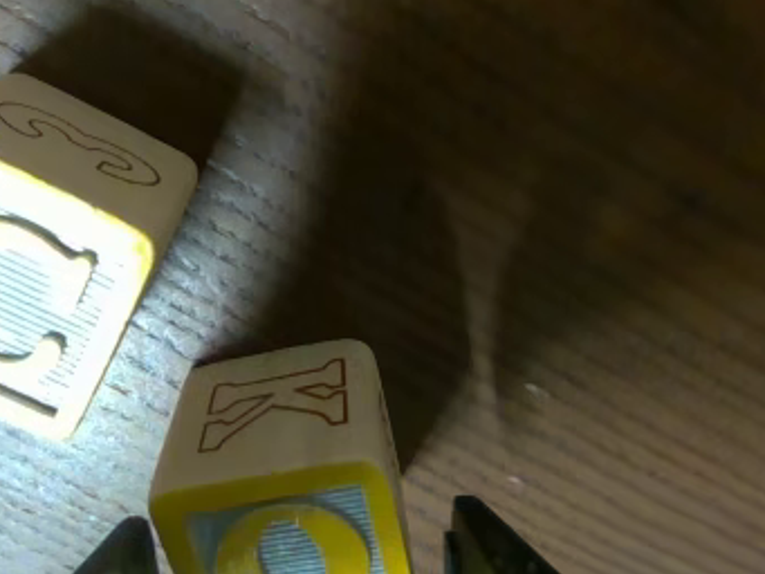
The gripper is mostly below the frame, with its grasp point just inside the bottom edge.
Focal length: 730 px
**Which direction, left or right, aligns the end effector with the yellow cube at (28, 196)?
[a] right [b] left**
[b]

